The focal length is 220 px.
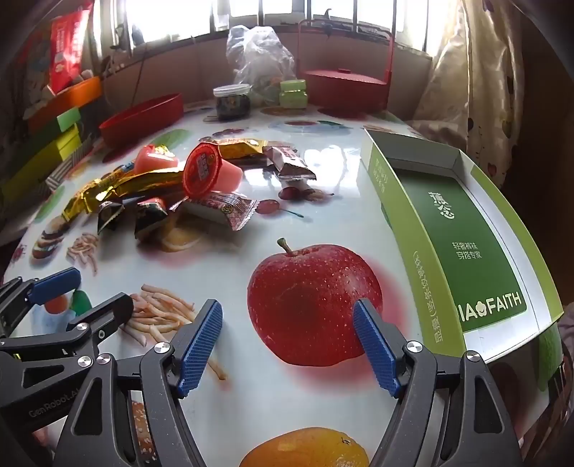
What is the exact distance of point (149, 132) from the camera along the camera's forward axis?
1.120ft

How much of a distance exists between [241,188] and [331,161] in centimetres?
10.6

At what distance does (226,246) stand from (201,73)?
2.048ft

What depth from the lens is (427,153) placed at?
22.2 centimetres

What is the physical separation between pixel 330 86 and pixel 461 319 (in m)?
0.457

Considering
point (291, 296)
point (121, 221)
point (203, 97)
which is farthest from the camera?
point (203, 97)

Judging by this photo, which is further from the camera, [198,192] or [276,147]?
[276,147]

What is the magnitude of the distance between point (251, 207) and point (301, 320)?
9.2cm

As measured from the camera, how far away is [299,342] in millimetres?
110

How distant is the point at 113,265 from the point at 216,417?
14.4 cm

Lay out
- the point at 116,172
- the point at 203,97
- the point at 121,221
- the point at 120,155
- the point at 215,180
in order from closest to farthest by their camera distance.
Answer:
the point at 215,180
the point at 121,221
the point at 116,172
the point at 120,155
the point at 203,97

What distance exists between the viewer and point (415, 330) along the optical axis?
0.359 feet

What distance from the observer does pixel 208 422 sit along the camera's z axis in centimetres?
7.9

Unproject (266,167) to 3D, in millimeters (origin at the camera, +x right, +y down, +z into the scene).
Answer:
(-21, -81, 223)

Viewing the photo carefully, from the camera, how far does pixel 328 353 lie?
10.6 centimetres

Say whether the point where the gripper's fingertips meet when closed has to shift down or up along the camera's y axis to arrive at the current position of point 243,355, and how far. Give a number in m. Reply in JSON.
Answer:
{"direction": "down", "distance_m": 0.023}

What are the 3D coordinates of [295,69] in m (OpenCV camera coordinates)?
(0.020, -0.391, 0.382)

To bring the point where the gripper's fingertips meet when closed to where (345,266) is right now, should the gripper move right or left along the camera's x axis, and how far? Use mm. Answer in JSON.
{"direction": "right", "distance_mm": 38}

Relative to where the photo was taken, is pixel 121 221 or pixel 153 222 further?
pixel 121 221

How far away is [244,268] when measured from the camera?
0.142 meters

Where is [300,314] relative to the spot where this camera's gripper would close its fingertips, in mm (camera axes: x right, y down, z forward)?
(7, 3, -8)

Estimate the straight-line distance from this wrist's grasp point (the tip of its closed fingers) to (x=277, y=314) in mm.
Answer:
10

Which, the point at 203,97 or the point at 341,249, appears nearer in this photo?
the point at 341,249

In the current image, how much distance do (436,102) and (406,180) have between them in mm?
616

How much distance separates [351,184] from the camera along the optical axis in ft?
0.662

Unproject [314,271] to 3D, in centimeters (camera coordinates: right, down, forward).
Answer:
(1.8, 1.8, 14.0)

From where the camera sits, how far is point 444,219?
168 millimetres
